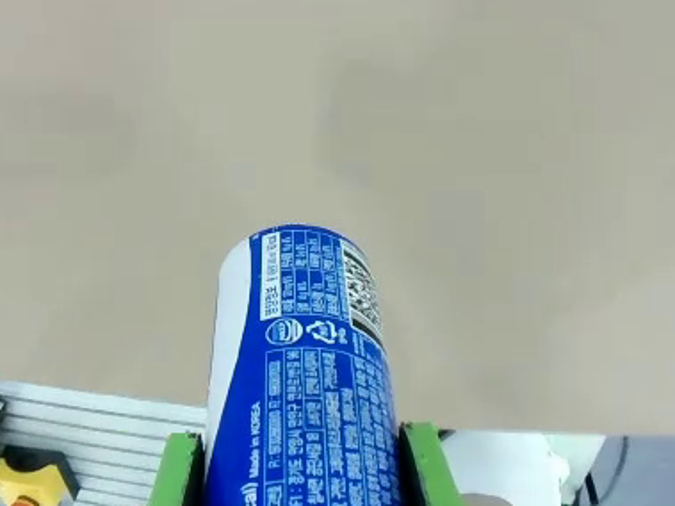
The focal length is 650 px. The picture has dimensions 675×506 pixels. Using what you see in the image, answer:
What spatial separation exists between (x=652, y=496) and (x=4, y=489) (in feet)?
6.073

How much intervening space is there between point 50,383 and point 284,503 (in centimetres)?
36.4

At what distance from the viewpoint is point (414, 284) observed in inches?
14.29

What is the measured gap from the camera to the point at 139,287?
0.374 m

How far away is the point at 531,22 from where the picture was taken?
28.0 cm

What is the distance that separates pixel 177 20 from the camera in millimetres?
284

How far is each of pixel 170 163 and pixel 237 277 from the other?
0.157 m

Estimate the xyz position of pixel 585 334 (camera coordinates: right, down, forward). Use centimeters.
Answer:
(15.5, 4.9, 38.0)

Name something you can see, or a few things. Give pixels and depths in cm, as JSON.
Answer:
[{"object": "blue can", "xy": [309, 442], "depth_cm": 13.9}]

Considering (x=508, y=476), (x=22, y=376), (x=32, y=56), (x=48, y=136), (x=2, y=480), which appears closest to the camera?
(x=32, y=56)

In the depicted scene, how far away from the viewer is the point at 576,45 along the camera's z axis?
11.20 inches

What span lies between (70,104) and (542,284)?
0.917 feet

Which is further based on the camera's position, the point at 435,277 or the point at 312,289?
the point at 435,277

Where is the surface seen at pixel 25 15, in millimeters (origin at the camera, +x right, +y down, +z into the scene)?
(-154, -122, 281)

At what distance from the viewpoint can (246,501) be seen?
0.410 feet

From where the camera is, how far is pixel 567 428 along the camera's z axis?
42.7 centimetres

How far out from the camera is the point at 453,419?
16.68 inches

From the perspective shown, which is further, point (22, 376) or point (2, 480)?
point (2, 480)
